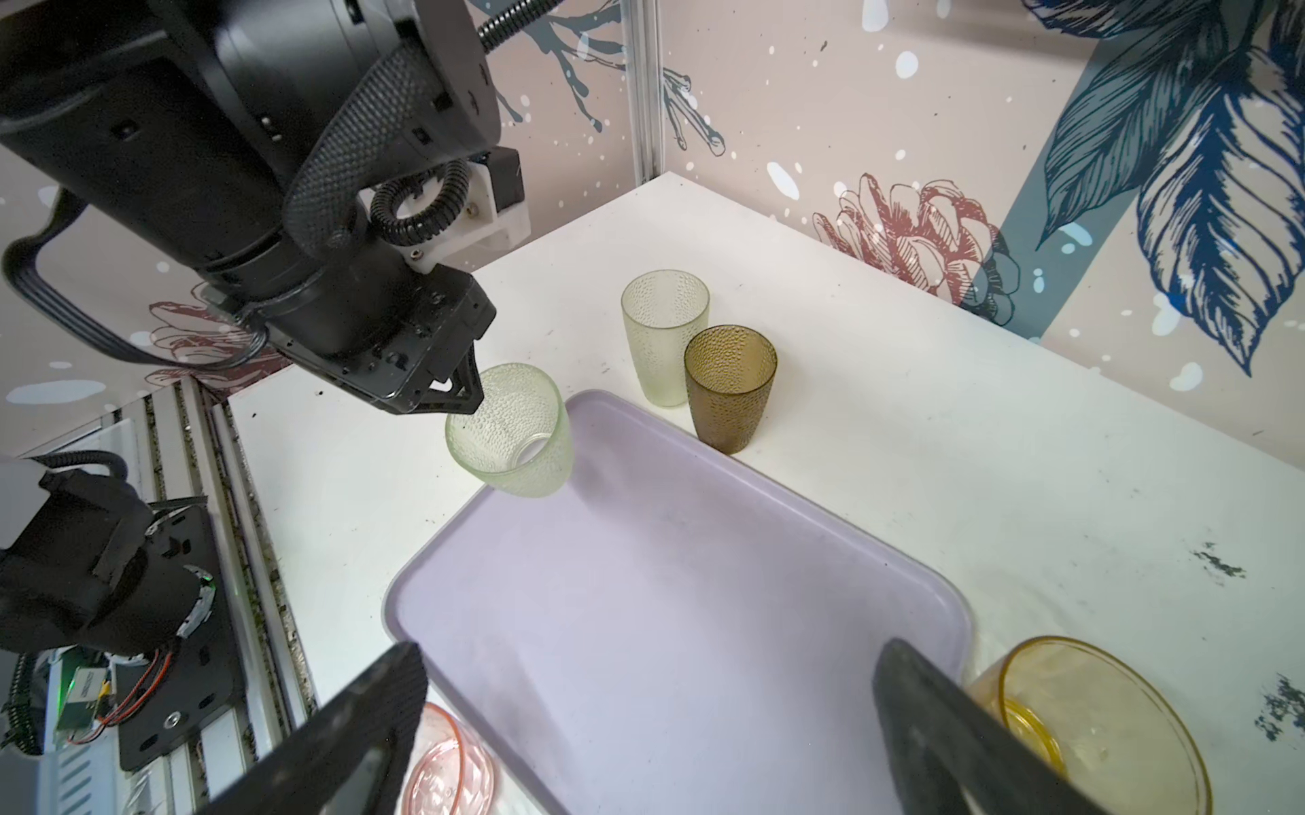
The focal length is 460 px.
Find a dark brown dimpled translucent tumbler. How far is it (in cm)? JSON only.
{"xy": [731, 360], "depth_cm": 42.6}
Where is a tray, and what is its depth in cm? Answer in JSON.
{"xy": [650, 623], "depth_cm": 34.7}
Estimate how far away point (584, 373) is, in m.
0.518
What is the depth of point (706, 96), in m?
0.692
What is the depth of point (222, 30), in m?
0.113
